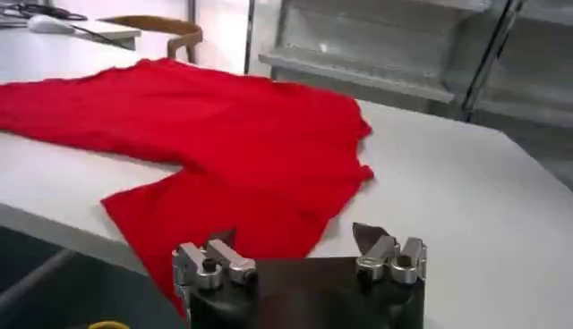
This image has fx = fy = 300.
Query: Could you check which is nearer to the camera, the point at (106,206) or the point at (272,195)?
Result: point at (106,206)
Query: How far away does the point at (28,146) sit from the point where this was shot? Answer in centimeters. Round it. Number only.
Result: 33
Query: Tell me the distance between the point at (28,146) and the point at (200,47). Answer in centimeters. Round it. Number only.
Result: 198
